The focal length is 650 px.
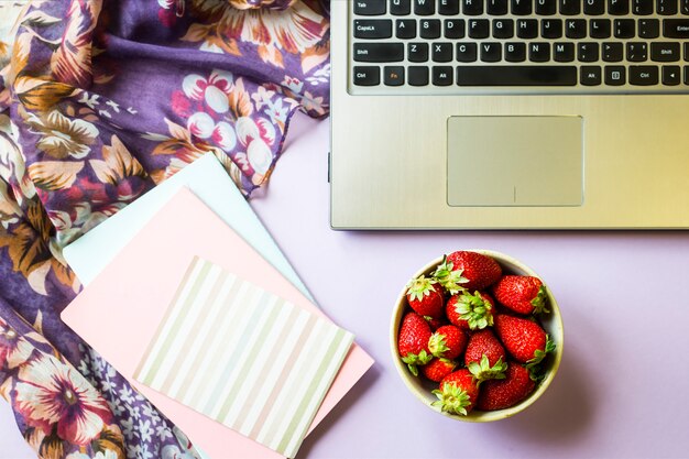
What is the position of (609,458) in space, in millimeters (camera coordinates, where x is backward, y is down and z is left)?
(-612, 217, -251)

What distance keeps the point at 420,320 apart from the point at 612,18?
1.01 ft

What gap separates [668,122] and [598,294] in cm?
17

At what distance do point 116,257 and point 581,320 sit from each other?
0.45m

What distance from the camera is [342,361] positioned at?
604 mm

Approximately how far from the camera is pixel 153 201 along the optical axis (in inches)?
25.1

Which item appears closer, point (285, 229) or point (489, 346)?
point (489, 346)

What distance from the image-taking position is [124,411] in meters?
0.65

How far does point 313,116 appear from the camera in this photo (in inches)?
25.0

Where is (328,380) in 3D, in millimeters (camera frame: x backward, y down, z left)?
(-606, 142, 15)

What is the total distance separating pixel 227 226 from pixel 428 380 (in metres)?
0.24

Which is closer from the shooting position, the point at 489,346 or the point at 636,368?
the point at 489,346

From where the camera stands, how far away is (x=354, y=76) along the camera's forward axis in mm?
558

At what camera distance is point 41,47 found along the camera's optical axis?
2.00ft

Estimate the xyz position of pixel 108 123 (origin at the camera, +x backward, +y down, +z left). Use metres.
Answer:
(-0.64, -0.11, 0.24)

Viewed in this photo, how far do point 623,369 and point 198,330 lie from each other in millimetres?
406

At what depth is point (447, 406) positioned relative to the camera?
0.51m

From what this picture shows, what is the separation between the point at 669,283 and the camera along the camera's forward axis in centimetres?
62

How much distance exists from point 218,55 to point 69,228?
22 cm

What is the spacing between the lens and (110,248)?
0.64 m
